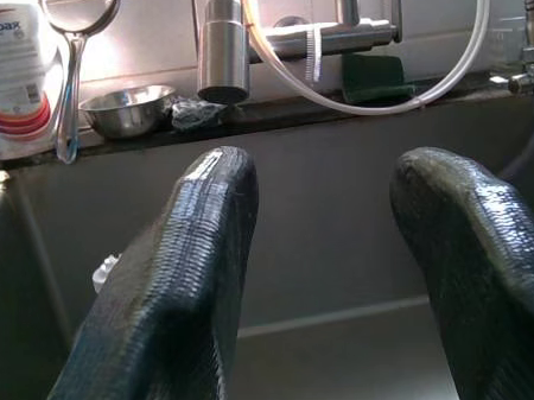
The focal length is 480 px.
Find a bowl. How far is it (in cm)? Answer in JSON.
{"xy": [129, 113], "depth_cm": 39.1}
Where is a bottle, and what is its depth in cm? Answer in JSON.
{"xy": [0, 64], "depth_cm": 36.6}
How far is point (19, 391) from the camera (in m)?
0.353
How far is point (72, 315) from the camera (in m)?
0.432
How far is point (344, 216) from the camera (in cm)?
44.3
